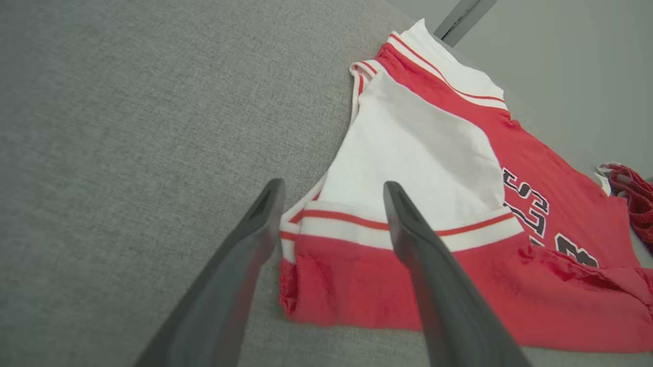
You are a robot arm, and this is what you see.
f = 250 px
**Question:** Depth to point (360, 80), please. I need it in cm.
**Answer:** 18.5cm

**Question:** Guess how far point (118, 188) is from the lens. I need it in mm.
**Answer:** 100mm

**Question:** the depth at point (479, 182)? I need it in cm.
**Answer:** 17.9cm

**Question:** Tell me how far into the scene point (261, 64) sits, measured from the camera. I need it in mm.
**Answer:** 157mm

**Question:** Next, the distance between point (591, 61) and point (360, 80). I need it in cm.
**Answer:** 90.2cm

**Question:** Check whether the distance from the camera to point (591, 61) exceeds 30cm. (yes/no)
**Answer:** yes

